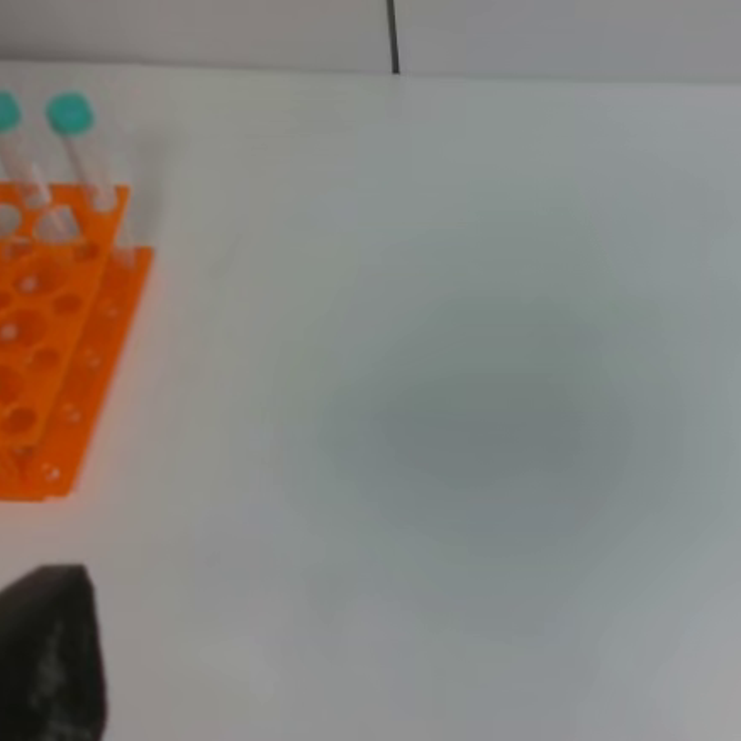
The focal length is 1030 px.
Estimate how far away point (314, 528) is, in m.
0.494
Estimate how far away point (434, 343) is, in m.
0.565
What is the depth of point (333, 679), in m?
0.449
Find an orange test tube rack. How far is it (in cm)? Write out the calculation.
Location: (27, 316)
Endpoints: (38, 211), (38, 499)
Size in pixels = 499 - 211 = 288 px
True size ≈ 14.9 cm
Depth = focal length × true size / size in pixels = 1030 × 14.9 / 288 = 53.3 cm
